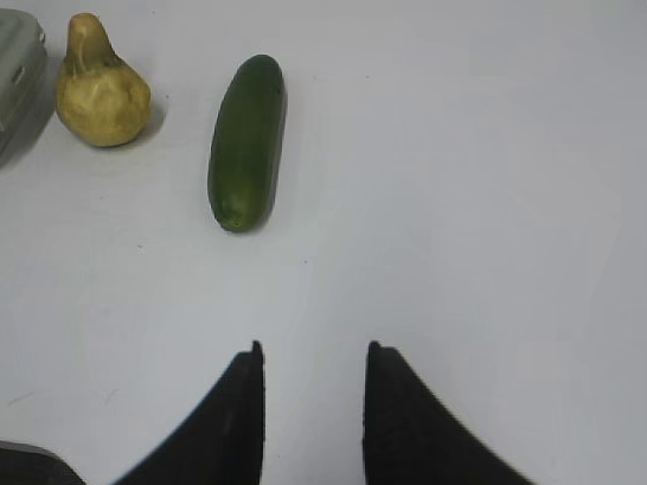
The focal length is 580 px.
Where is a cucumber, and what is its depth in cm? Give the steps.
Pixel: (248, 141)
Endpoints: (212, 138), (281, 148)
Apparent span = sqrt((281 - 212)^2 + (148 - 138)^2) = 70 px
Real span ≈ 5.4 cm
Distance from the camera = focal length * real span / apparent span = 580 * 5.4 / 70 = 44.7 cm
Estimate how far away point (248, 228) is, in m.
0.402
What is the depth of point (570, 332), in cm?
38.4
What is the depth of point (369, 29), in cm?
56.4
